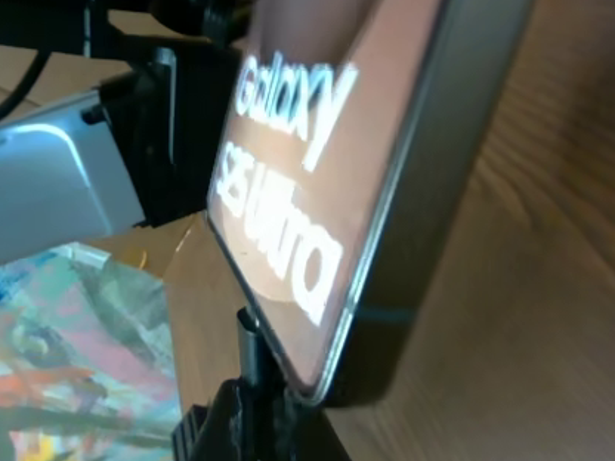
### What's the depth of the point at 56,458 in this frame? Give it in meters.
approx. 1.054 meters

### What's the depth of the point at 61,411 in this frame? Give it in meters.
approx. 0.985 meters

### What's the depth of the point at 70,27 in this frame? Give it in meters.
approx. 0.174 meters

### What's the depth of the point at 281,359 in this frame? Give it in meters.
approx. 0.060 meters

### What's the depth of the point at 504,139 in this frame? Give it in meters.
approx. 0.377 meters

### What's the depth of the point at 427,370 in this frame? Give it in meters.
approx. 0.353 meters

